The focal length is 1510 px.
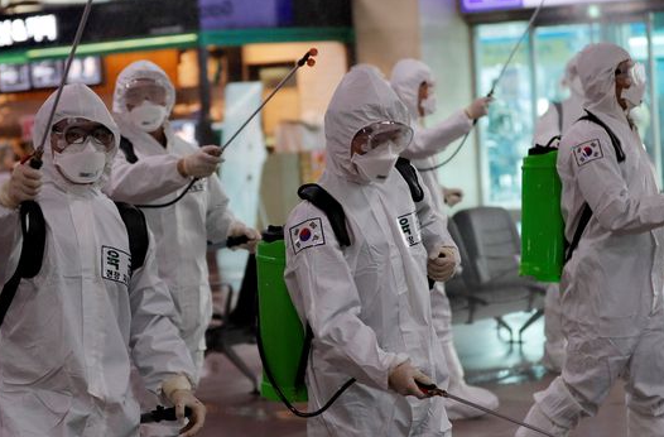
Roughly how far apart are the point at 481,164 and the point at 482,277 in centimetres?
717

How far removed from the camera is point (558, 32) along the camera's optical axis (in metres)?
16.3

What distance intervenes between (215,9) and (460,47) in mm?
2902

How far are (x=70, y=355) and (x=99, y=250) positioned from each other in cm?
30

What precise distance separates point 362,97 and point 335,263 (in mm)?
549

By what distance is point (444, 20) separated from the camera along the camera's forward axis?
56.7ft

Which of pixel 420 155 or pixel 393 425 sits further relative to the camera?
pixel 420 155

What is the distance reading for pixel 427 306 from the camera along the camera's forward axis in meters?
4.62

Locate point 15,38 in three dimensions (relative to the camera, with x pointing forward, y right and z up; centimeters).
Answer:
(1942, -403, 229)

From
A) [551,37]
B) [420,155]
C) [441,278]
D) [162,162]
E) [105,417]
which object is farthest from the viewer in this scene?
[551,37]

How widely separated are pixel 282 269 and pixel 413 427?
2.08ft

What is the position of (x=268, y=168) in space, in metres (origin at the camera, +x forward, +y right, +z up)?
(17.78, -0.75, 0.59)

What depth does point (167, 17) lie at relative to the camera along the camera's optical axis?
18.0 metres

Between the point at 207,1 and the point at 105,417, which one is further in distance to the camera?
the point at 207,1

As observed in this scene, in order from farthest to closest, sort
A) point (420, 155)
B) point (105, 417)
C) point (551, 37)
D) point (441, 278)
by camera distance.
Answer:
point (551, 37) → point (420, 155) → point (441, 278) → point (105, 417)

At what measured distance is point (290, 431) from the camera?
28.1ft

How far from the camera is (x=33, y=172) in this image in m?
3.78

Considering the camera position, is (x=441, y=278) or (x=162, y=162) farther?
(x=162, y=162)

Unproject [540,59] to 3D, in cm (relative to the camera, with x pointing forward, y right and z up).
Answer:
(1683, 233, 177)

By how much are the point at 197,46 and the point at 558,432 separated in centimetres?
1235

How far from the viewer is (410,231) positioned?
15.3 ft

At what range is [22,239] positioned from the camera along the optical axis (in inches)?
159

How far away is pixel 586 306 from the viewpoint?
19.6ft
